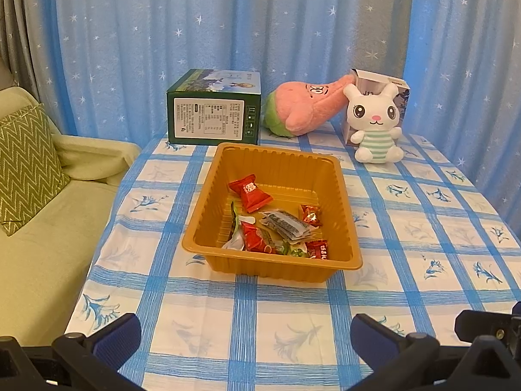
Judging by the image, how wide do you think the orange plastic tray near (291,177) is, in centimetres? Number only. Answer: 21.3
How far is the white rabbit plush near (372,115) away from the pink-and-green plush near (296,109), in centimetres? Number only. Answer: 17.6
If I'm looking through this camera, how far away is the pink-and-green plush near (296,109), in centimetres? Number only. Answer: 69.2
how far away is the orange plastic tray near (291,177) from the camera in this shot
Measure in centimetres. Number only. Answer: 56.8
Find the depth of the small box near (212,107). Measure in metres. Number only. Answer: 0.642
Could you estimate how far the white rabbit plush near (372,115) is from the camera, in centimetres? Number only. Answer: 62.6
